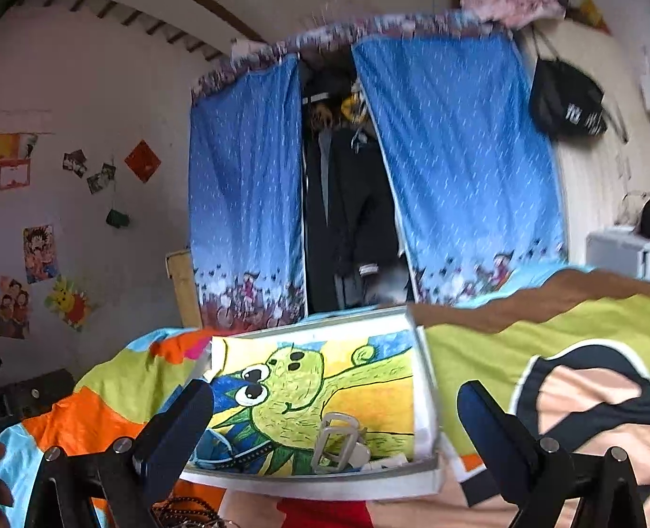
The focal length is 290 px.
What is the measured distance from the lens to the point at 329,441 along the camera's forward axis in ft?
0.936

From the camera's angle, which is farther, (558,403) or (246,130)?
(246,130)

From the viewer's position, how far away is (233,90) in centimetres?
118.8

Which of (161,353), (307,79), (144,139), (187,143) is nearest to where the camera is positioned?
(161,353)

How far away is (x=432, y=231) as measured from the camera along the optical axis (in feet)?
3.326

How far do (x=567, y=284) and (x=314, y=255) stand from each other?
0.928 m

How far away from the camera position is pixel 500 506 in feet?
0.532

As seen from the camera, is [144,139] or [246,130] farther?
[144,139]

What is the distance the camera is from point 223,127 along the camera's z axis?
122.2 cm

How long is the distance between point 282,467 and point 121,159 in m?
2.657

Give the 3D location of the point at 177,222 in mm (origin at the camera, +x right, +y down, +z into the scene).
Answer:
(-1400, -428, 2524)

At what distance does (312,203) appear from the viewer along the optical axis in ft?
3.819

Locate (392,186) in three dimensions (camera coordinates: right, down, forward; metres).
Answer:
(0.247, -0.292, 1.038)

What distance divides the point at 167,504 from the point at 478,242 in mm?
1128

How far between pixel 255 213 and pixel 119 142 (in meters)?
1.861

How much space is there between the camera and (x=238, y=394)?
39.1 centimetres

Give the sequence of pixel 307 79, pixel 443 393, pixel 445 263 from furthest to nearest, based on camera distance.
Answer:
pixel 307 79 → pixel 445 263 → pixel 443 393

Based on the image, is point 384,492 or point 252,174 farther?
point 252,174

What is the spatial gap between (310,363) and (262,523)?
242mm

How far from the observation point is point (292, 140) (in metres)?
1.114

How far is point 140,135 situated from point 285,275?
222.1 centimetres

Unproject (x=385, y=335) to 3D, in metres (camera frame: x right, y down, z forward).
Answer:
(0.090, 0.106, 0.419)

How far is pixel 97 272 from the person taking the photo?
170.7 centimetres
